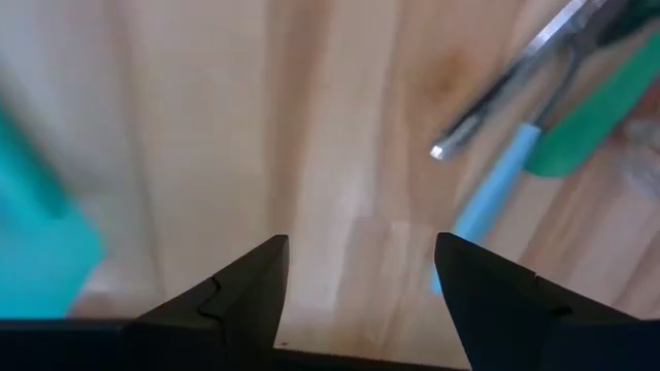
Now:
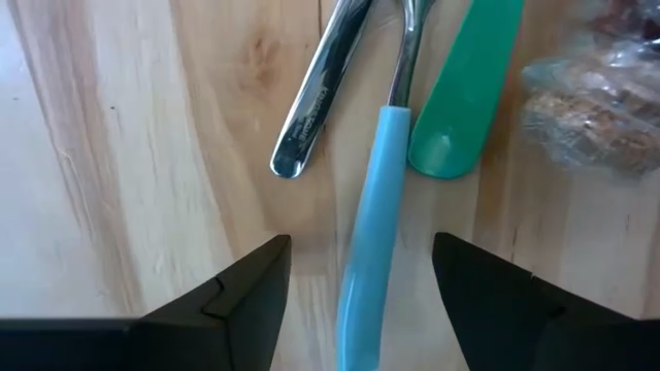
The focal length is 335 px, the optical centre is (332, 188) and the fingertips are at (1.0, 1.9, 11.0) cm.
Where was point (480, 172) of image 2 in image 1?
[566, 179]
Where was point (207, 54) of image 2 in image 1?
[411, 57]
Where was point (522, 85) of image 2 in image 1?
[627, 135]
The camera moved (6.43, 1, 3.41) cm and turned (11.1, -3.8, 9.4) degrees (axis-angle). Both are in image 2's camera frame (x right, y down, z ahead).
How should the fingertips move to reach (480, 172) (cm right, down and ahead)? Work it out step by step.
In image 1: (566, 179)
Lens distortion: small
With the camera's turn undone = (566, 179) rotated by (-11.1, 3.8, -9.4) degrees = (602, 203)
Parallax in x = 602 - 480 = 122 px
Pixels from centre = 602 - 332 = 270 px
Depth = (focal length * move right - pixels from centre * move ahead) / parallax = (335 * 6.43 - 270 * 3.41) / 122 = (2154.05 - 920.7) / 122 = 1233.35 / 122 = 10.1 cm
Right of the camera = (x - centre x) * depth / focal length = (480 - 332) * 10.1 / 335 = 4.5 cm
Down from the camera = (y - centre y) * depth / focal length = (172 - 188) * 10.1 / 335 = -0.5 cm
From the fingertips = (right, down, depth) - fingertips = (4.5, -0.5, 10.1) - (1.0, 1.9, 11.0) = (3.5, -2.4, -0.9) cm
Between the fingers? no
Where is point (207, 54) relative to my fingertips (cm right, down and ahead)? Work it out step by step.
In image 1: (411, 57)
Lens distortion: small
With the camera's turn undone = (411, 57) rotated by (-11.1, 3.8, -9.4) degrees = (413, 114)
Parallax in x = 413 - 207 = 206 px
Pixels from centre = 413 - 332 = 81 px
Depth = (focal length * move right - pixels from centre * move ahead) / parallax = (335 * 6.43 - 81 * 3.41) / 206 = (2154.05 - 276.21) / 206 = 1877.84 / 206 = 9.1 cm
Right of the camera = (x - centre x) * depth / focal length = (207 - 332) * 9.1 / 335 = -3.4 cm
Down from the camera = (y - centre y) * depth / focal length = (54 - 188) * 9.1 / 335 = -3.6 cm
From the fingertips = (right, down, depth) - fingertips = (-3.4, -3.6, 9.1) - (1.0, 1.9, 11.0) = (-4.4, -5.5, -1.9) cm
Between the fingers? no
